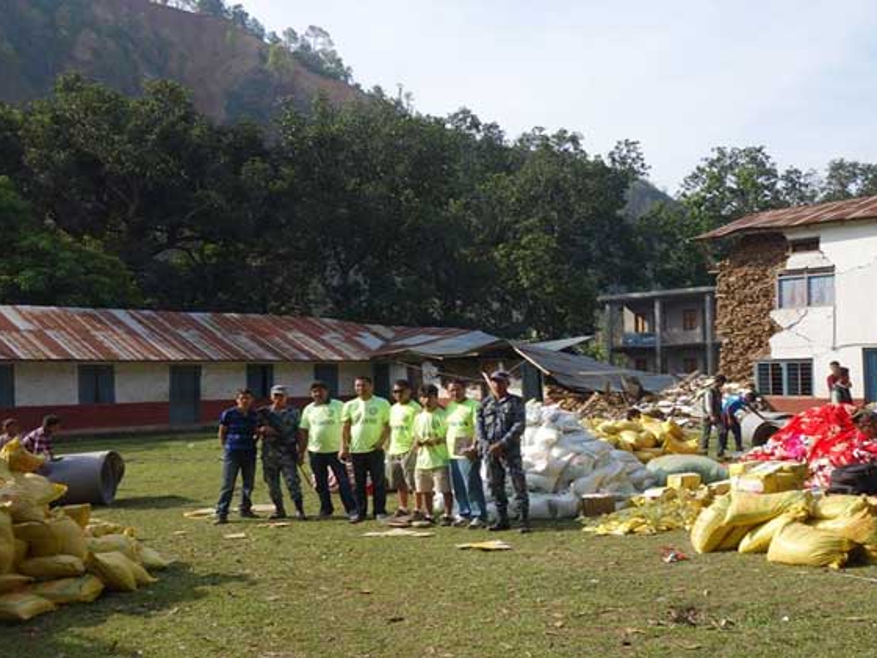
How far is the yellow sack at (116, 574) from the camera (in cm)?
738.3
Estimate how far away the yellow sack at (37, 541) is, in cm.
707.4
